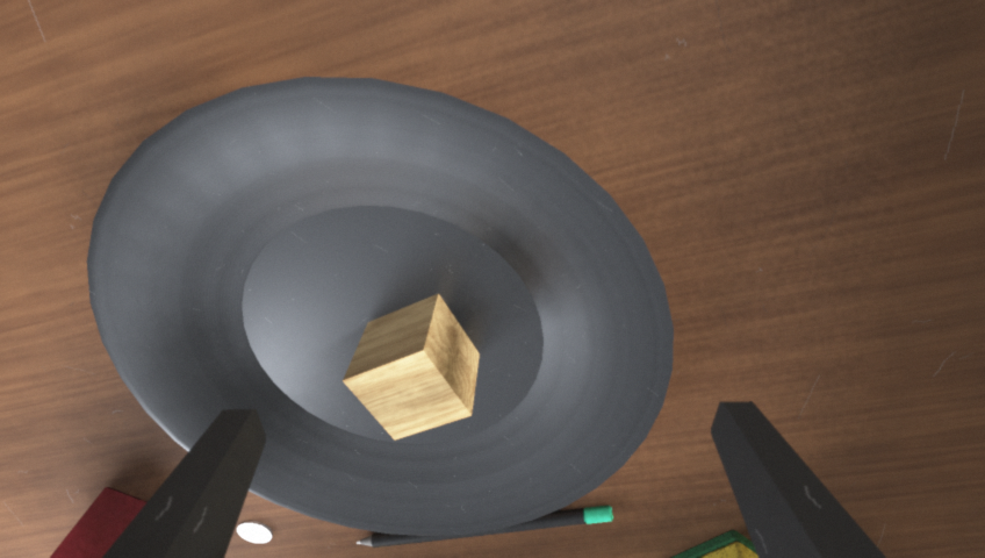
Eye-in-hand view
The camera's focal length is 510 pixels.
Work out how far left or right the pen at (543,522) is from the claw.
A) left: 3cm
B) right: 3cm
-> B)
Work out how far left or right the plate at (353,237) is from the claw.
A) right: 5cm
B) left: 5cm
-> B)
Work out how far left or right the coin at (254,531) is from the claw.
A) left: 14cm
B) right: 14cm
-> A)
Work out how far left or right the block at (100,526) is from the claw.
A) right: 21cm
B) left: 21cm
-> B)
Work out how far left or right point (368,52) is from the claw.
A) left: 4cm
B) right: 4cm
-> A)
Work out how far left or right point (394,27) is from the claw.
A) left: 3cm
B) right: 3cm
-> A)
